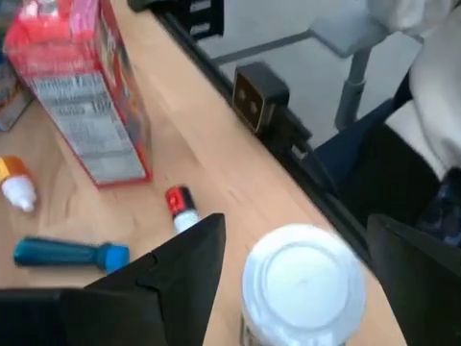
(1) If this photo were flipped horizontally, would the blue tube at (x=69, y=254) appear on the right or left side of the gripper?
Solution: right
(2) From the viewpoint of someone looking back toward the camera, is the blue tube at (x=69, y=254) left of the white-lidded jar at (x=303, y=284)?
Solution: no
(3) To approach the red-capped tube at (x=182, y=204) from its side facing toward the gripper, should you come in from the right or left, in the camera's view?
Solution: right
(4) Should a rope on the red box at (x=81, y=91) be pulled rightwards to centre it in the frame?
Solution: yes
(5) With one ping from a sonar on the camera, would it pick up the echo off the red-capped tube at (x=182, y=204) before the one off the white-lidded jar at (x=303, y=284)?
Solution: no
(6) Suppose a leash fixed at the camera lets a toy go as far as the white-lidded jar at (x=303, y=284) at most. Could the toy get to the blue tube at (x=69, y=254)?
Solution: no
